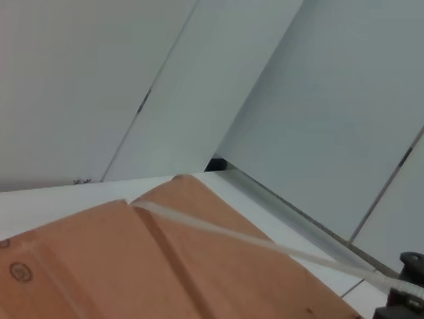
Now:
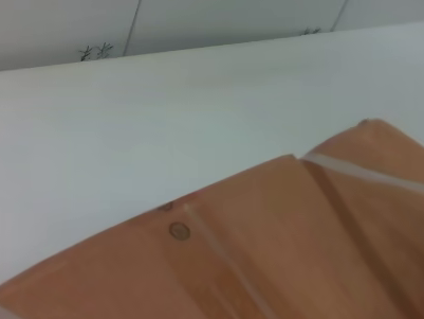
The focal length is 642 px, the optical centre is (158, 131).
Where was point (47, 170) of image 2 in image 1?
out of view
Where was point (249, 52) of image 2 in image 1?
[21, 200]
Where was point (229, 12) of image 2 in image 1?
[4, 161]
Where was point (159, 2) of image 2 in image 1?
out of view
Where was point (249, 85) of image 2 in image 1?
hidden
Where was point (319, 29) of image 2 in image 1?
[90, 179]
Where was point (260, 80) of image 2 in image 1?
hidden
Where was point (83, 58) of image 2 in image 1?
out of view
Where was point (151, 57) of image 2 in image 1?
out of view
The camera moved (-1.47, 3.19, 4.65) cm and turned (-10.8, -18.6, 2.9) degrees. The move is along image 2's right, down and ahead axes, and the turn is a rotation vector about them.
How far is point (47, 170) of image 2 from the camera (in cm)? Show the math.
In image 1: out of view, so can't triangulate
Estimated depth ≈ 54.8 cm
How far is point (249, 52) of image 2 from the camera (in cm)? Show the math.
In image 1: (21, 200)
Lens distortion: small
Corrected for the turn = (21, 200) rotated by (10.8, 18.6, -2.9) degrees = (233, 79)
Shift in y = 79 − 52 = 27 px
Pixels from centre = 79 − 131 = -52 px
Depth = (focal length × move down − pixels from centre × move ahead) / shift = (642 × 3.19 − (-52) × 4.65) / 27 = (2047.98 − (-241.8)) / 27 = 2289.78 / 27 = 84.8 cm
